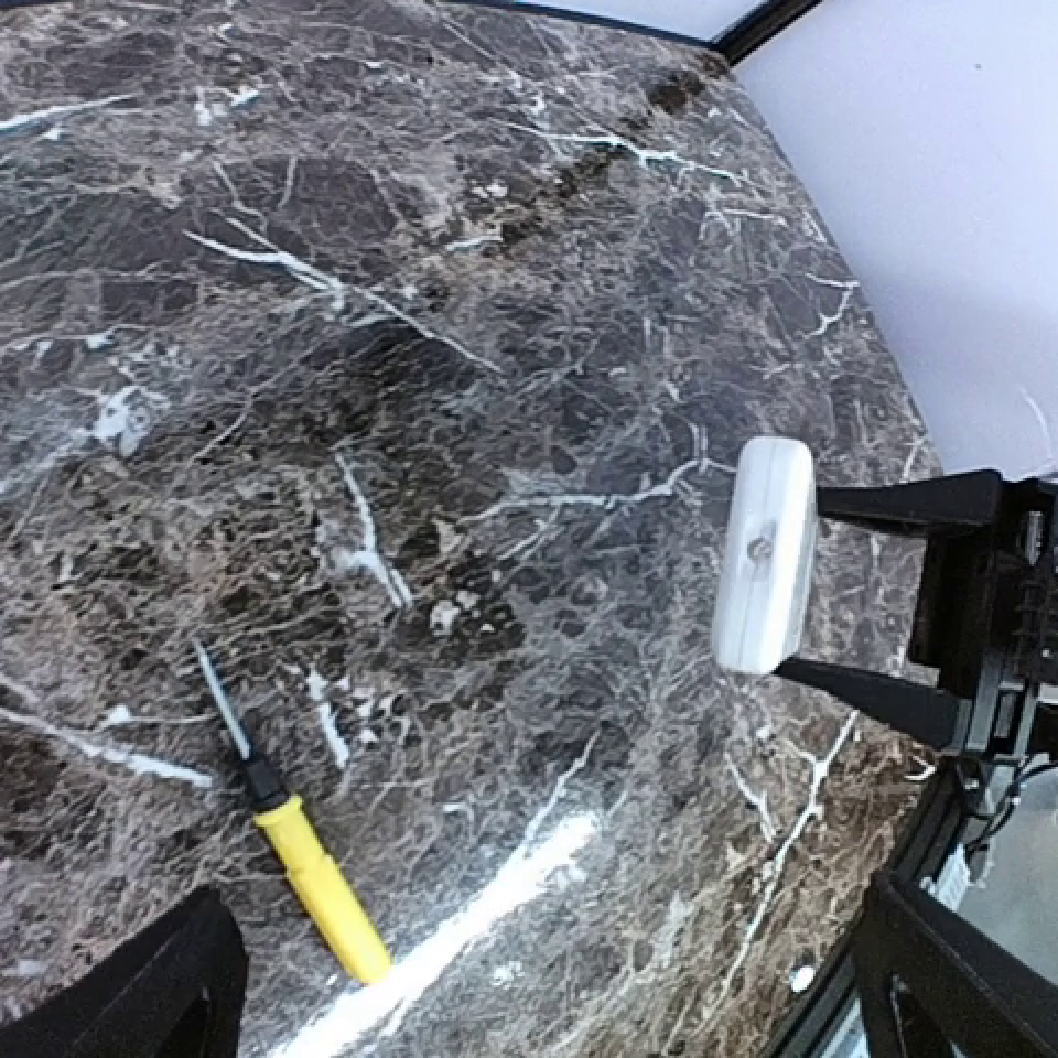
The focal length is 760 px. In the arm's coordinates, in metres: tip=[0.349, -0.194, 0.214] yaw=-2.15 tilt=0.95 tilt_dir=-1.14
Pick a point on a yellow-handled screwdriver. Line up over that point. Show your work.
Yellow-handled screwdriver: pixel (325, 893)
Spot straight below the gripper: (224, 836)
Offset right in the picture ~ 0.035 m
Offset up in the picture ~ -0.019 m
Picture right, in the arm's axes = (cos(yaw), sin(yaw)) = (cos(-2.15), sin(-2.15)) = (-0.547, -0.837)
Picture up, in the arm's axes = (-sin(yaw), cos(yaw)) = (0.837, -0.547)
Move = offset right * picture right + offset up * picture up = 0.035 * (-0.547, -0.837) + (-0.019) * (0.837, -0.547) = (-0.035, -0.019) m
New position = tip + move = (0.349, -0.194) + (-0.035, -0.019) = (0.314, -0.213) m
Length of the move = sqrt((-0.035)**2 + (-0.019)**2) = 0.040 m
Lined up before moving (within 0.02 m)? 0.040 >= 0.02, so no
